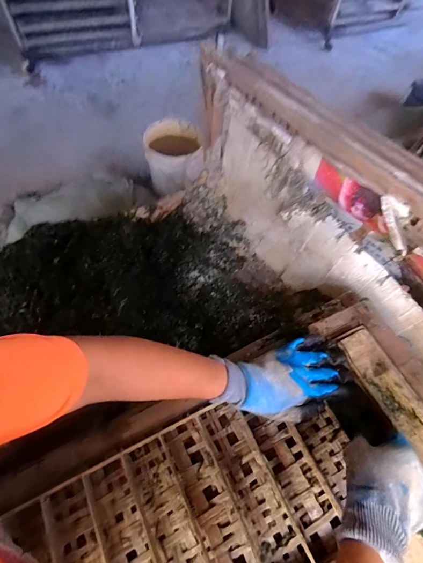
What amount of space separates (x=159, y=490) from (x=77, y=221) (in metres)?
0.567

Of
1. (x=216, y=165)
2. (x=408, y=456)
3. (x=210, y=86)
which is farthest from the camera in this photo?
(x=216, y=165)

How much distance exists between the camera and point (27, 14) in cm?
188.1

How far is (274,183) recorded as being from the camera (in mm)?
720

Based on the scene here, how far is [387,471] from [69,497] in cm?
42.7

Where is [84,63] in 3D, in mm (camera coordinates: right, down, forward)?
(-935, -1611, 2332)

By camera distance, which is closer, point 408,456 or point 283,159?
point 408,456

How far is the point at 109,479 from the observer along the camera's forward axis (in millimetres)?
457

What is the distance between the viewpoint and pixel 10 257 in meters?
0.602

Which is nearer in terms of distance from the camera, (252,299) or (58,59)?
(252,299)

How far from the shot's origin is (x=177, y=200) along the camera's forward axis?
890 millimetres

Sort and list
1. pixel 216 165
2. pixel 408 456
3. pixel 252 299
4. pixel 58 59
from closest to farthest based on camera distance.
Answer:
1. pixel 408 456
2. pixel 252 299
3. pixel 216 165
4. pixel 58 59

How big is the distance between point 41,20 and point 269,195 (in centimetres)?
216.9

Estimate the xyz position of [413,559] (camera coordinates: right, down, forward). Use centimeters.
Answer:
(24.0, 33.0, 37.6)

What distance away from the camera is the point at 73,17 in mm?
2040

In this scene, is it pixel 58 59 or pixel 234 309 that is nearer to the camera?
pixel 234 309

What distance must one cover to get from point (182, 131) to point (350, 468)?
1.636m

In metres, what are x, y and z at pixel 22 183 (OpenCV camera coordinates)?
(-0.957, -0.497, 1.606)

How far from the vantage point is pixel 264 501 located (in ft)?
1.440

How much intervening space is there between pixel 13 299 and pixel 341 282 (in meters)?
0.617

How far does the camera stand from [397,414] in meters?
0.438

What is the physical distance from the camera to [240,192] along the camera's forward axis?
84.5cm

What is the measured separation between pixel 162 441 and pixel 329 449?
24.5cm
